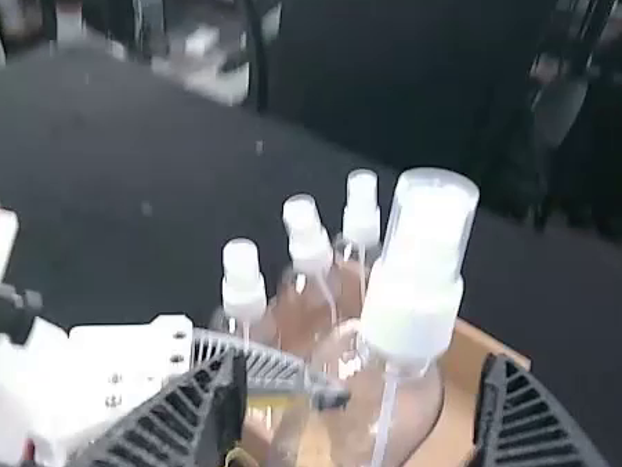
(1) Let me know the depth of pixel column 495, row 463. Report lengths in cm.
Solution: 9.2 cm
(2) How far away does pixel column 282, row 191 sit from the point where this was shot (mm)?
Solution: 546 mm
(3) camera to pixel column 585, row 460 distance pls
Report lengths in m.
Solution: 0.091 m
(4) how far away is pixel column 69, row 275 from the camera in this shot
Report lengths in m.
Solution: 0.455 m
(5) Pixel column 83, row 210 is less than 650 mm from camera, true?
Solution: yes
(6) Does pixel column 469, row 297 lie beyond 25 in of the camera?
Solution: no
